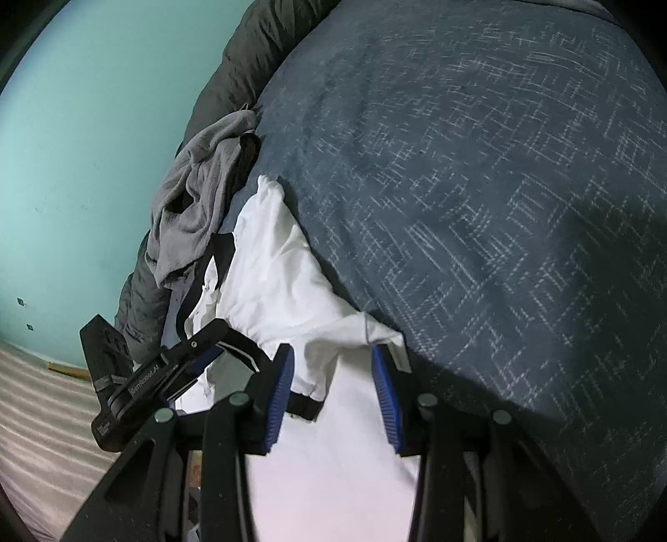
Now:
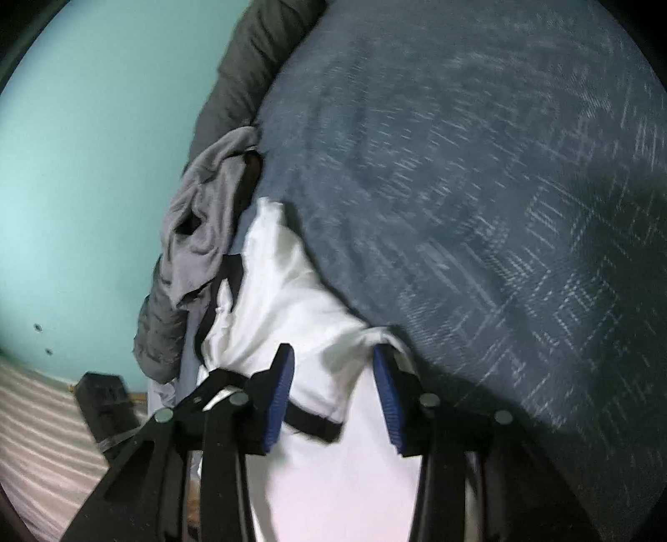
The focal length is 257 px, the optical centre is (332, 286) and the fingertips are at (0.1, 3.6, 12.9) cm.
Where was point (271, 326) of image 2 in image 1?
[258, 304]
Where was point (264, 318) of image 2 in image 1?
[251, 296]
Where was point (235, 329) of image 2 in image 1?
[220, 306]
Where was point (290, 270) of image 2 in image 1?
[282, 246]
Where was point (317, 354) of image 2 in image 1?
[305, 334]
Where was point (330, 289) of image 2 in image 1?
[320, 268]
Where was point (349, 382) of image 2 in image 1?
[333, 360]
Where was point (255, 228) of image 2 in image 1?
[247, 208]
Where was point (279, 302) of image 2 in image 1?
[268, 276]
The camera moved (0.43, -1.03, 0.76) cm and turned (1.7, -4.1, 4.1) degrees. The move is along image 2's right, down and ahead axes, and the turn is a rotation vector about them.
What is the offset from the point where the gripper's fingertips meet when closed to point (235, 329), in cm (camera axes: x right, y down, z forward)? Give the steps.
Match in image 1: (220, 306)
Lens distortion: small
Corrected for the turn = (220, 306) rotated by (-1.7, 4.1, -4.1) degrees = (243, 320)
Parallax in y = 320 - 329 = -9 px, too small to triangulate
Estimated depth ≈ 28.9 cm
Right of the camera ≈ -11.5 cm
Down from the camera ≈ 5.2 cm
Offset = (right, down, depth) - fingertips = (-11.5, 5.2, 28.9) - (0.1, 3.6, 12.9) = (-11.6, 1.6, 16.0) cm
Between the fingers? no
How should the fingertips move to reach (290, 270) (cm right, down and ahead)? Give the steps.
Match in image 1: (282, 246)
Lens distortion: small
Corrected for the turn = (282, 246) rotated by (-1.7, 4.1, -4.1) degrees = (299, 257)
Parallax in y = 257 - 270 = -13 px
Pixels from centre = 257 - 286 = -29 px
Depth = (focal length * move down - pixels from centre * move ahead) / parallax = (257 * (-1.03) - (-29) * 0.76) / (-13) = (-264.71 - (-22.04)) / (-13) = -242.67 / (-13) = 18.7 cm
Right of the camera = (x - centre x) * depth / focal length = (290 - 332) * 18.7 / 257 = -3.1 cm
Down from the camera = (y - centre y) * depth / focal length = (270 - 286) * 18.7 / 257 = -1.2 cm
Offset = (right, down, depth) - fingertips = (-3.1, -1.2, 18.7) - (0.1, 3.6, 12.9) = (-3.2, -4.8, 5.8) cm
Between the fingers? no
